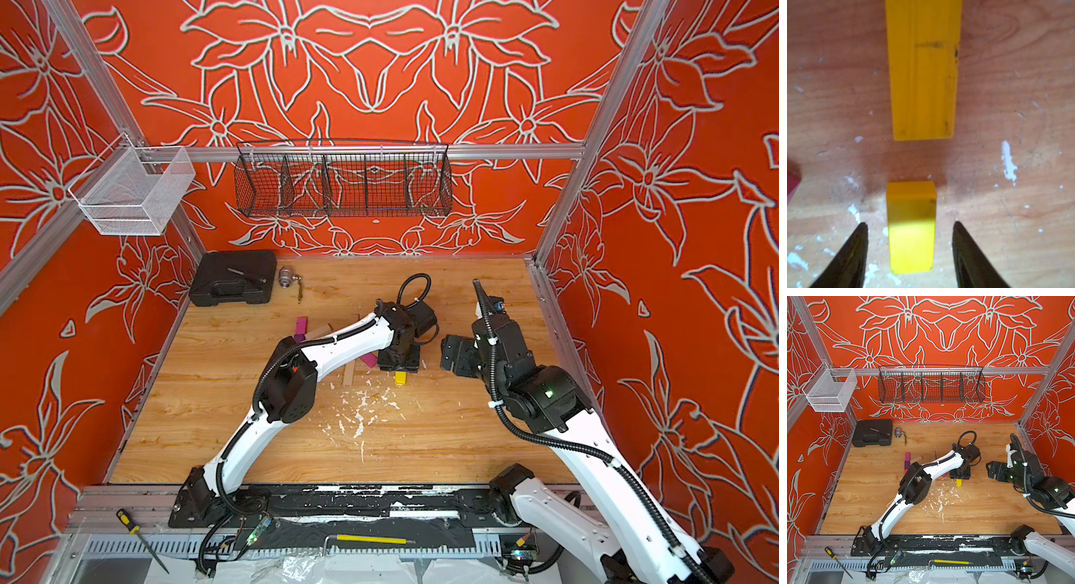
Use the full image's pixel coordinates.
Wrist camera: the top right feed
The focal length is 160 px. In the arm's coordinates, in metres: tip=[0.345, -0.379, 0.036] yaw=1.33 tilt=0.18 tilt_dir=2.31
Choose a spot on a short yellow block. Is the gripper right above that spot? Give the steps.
Short yellow block: pixel (910, 239)
Where the gripper would land: (909, 230)
Gap right in the image ≈ 0.000 m
Gap up in the image ≈ -0.004 m
Image right, in the arm's axes = (cos(yaw), sin(yaw)) = (cos(1.33), sin(1.33)) = (0.238, 0.971)
Image up, in the arm's axes = (-sin(yaw), cos(yaw)) = (-0.971, 0.238)
Move = gap right × image right + gap up × image up = 0.000 × (0.238, 0.971) + (-0.004) × (-0.971, 0.238) = (0.004, -0.001) m
Goal = tip + move = (0.345, -0.379) + (0.004, -0.001) = (0.349, -0.380) m
Distance to move = √(0.004² + (-0.001)²) = 0.004 m
Lined up (within 0.02 m)? 0.004 < 0.02, so yes
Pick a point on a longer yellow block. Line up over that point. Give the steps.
Longer yellow block: pixel (923, 70)
Where the gripper would land: (909, 230)
Gap right in the image ≈ 0.007 m
Gap up in the image ≈ 0.082 m
Image right, in the arm's axes = (cos(yaw), sin(yaw)) = (cos(1.33), sin(1.33)) = (0.238, 0.971)
Image up, in the arm's axes = (-sin(yaw), cos(yaw)) = (-0.971, 0.238)
Move = gap right × image right + gap up × image up = 0.007 × (0.238, 0.971) + 0.082 × (-0.971, 0.238) = (-0.078, 0.026) m
Goal = tip + move = (0.345, -0.379) + (-0.078, 0.026) = (0.267, -0.353) m
Distance to move = √((-0.078)² + 0.026²) = 0.082 m
Lined up before moving (within 0.02 m)? 0.082 ≥ 0.02, so no
